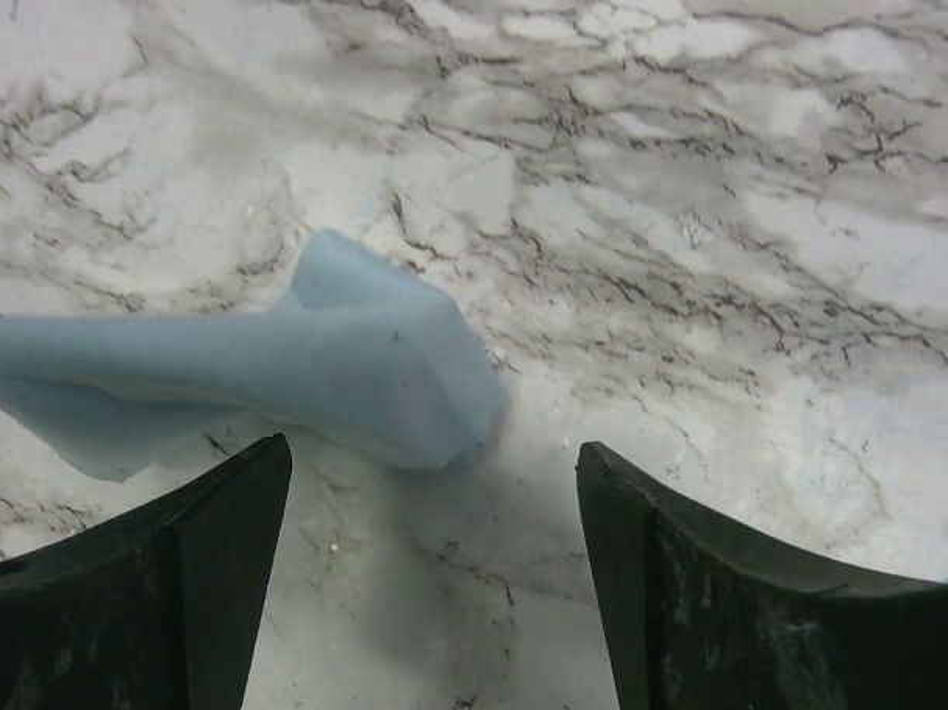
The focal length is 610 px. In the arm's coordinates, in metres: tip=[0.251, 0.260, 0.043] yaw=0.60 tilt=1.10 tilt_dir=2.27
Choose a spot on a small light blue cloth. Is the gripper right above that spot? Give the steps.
Small light blue cloth: at (366, 358)
Spot straight below the gripper: (439, 462)
Gap right in the image: about -0.007 m
Gap up in the image: about 0.020 m
Image right, in the arm's axes = (cos(yaw), sin(yaw)) = (cos(0.60), sin(0.60)) = (0.825, 0.565)
Image up, in the arm's axes = (-sin(yaw), cos(yaw)) = (-0.565, 0.825)
Move = gap right * image right + gap up * image up = -0.007 * (0.825, 0.565) + 0.020 * (-0.565, 0.825) = (-0.017, 0.013) m
Goal = tip + move = (0.251, 0.260) + (-0.017, 0.013) = (0.234, 0.273) m
Distance to move = sqrt((-0.017)^2 + 0.013^2) = 0.021 m
Lined up (within 0.02 m)? 0.021 >= 0.02, so no
